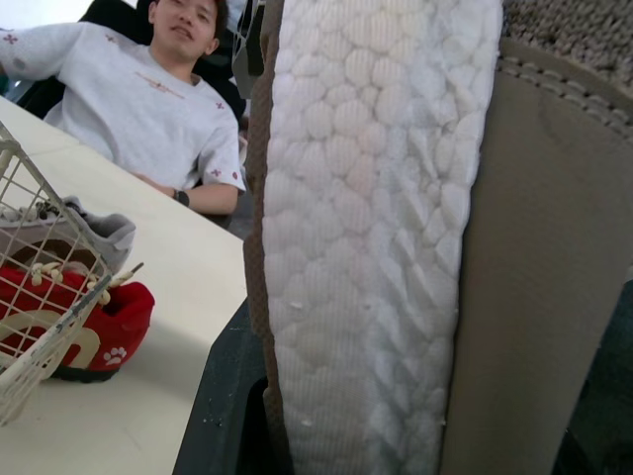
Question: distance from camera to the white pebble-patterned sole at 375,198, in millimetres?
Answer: 55 mm

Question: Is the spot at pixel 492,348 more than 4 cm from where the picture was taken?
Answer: yes

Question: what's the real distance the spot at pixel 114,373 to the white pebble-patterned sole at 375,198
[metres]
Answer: 0.295 m

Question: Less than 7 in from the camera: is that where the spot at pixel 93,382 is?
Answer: no

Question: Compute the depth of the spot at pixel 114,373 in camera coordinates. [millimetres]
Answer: 280 mm

